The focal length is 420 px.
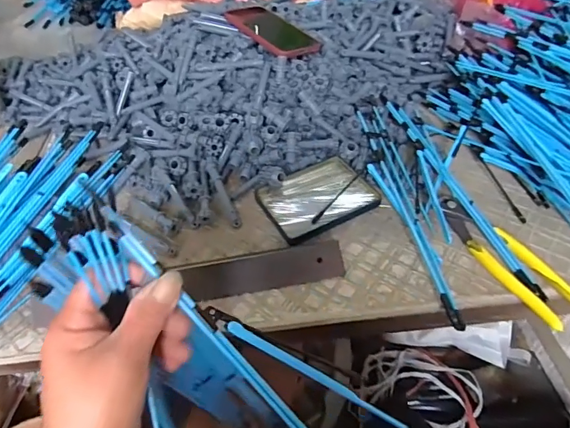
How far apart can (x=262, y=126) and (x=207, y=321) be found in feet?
1.095

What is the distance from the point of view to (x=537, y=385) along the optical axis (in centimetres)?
116.5

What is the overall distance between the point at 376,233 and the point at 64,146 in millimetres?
409

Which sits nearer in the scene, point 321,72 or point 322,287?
point 322,287

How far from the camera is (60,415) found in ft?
0.745

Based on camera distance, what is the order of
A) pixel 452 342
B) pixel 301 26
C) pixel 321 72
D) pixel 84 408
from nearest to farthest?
1. pixel 84 408
2. pixel 321 72
3. pixel 301 26
4. pixel 452 342

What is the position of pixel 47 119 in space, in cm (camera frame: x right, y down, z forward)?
(-39.5, -15.7, 66.4)

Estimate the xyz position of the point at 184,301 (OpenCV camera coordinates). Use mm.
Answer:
(-61, 52, 258)

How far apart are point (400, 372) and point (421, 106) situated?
719mm

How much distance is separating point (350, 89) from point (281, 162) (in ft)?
0.558

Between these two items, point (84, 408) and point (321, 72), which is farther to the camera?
point (321, 72)

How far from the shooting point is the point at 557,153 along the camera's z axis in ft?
1.599

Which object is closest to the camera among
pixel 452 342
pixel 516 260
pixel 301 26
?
pixel 516 260

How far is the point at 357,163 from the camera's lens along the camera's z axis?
548 millimetres

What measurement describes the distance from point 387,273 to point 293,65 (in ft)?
1.034

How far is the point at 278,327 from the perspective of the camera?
0.412 meters

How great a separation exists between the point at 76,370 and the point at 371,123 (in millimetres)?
464

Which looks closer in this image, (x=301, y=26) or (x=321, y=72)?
(x=321, y=72)

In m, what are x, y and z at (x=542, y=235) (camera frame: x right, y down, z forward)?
(0.275, 0.020, 0.477)

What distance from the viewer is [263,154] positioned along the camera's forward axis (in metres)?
0.541

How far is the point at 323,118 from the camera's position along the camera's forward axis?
57.8cm

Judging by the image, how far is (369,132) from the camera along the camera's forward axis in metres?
0.563

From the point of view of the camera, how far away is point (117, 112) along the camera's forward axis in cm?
62.0
